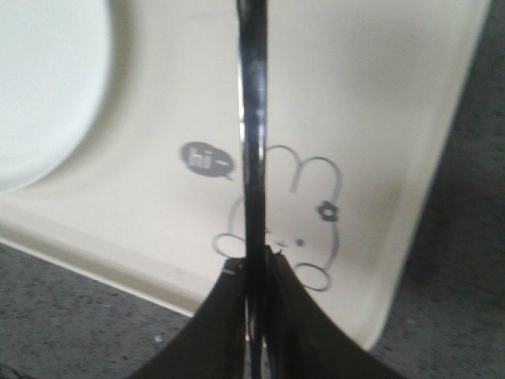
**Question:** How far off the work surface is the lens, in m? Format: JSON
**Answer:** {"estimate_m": 0.216}

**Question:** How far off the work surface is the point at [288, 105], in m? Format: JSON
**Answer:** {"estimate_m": 0.000}

